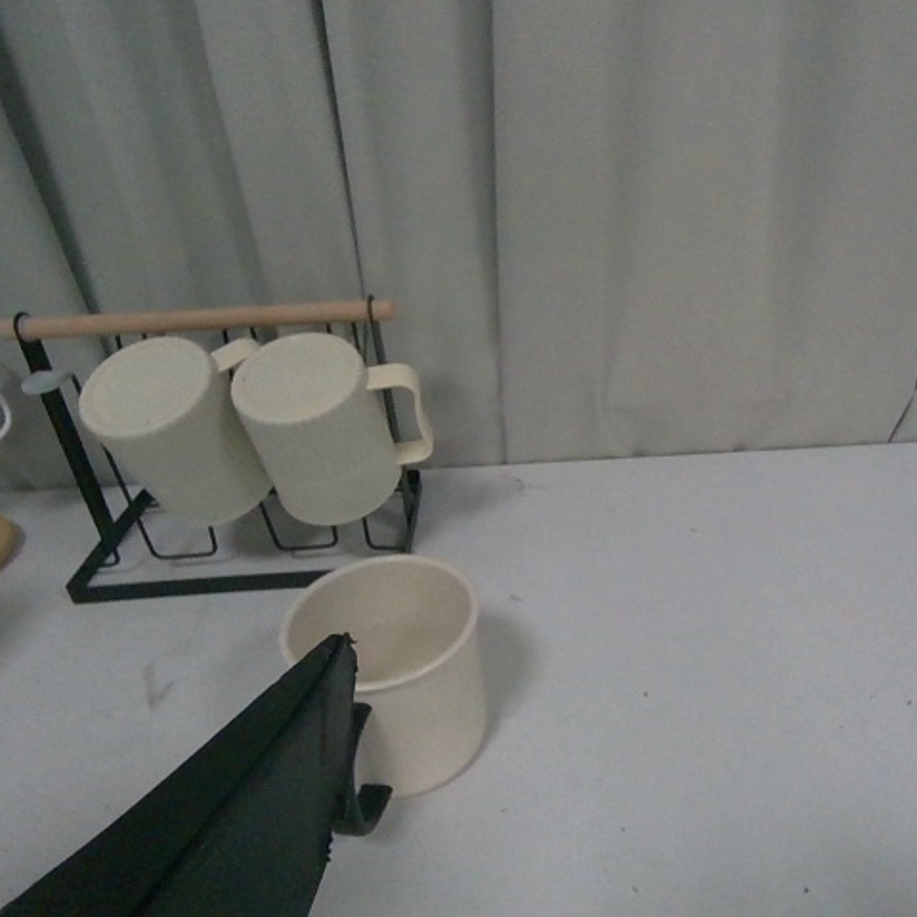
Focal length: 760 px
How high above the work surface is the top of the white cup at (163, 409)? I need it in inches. 7in
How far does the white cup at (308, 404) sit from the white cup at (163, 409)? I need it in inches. 3in
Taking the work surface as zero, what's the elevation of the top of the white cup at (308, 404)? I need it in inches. 7in
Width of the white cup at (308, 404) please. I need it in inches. 4in
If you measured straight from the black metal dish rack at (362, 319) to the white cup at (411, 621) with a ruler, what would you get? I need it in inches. 8in
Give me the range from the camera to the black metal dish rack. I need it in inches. 19in
